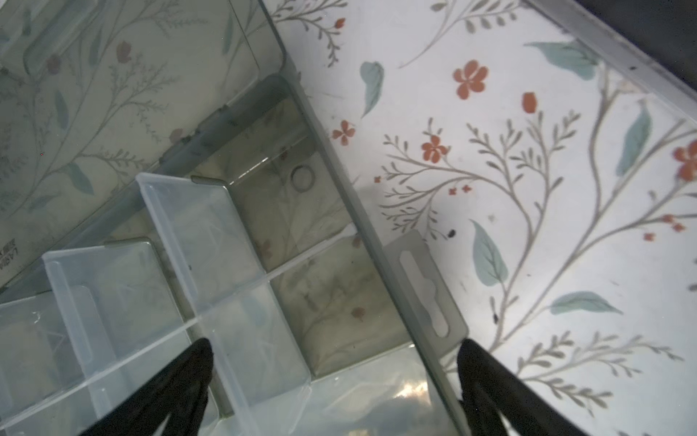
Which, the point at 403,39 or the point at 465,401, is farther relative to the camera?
the point at 403,39

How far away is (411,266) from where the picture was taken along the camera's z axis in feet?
0.438

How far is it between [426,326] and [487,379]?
0.174 feet

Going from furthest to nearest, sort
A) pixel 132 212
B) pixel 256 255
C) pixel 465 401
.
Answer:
pixel 132 212, pixel 256 255, pixel 465 401

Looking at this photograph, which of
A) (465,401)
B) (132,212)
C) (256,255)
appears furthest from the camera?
(132,212)

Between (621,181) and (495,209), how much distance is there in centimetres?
5.1

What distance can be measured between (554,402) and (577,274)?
59 millimetres

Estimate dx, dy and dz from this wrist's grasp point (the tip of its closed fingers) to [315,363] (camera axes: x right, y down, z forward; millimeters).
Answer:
(-11, 36, 55)

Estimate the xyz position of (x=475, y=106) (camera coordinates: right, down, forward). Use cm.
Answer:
(7.0, -5.0, 12.3)

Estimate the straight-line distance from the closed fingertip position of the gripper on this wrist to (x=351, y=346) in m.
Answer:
0.055

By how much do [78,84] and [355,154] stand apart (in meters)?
0.228

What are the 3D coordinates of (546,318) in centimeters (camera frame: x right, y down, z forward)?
(10.2, 4.8, 11.8)

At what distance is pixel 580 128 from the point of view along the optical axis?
11.3 centimetres

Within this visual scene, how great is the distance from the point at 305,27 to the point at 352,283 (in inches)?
5.66

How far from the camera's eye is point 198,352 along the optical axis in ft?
0.273

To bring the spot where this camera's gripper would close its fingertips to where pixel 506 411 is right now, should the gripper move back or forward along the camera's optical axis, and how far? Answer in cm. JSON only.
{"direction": "back", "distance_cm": 2.2}

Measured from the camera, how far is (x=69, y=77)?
19.3cm

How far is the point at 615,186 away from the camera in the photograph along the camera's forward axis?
0.110 metres

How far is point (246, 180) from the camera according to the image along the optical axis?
0.157m

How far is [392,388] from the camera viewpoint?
138 millimetres

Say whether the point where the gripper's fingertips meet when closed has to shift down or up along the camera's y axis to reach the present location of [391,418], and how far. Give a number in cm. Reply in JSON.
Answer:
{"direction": "down", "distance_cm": 5.9}

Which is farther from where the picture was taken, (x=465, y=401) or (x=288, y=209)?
(x=288, y=209)

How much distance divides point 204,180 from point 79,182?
0.127 metres

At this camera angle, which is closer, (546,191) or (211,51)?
(546,191)

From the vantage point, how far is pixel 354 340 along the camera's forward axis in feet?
0.470

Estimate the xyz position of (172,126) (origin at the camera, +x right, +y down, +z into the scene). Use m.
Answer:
(-0.114, -0.056, 0.170)

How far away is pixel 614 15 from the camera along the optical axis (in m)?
0.109
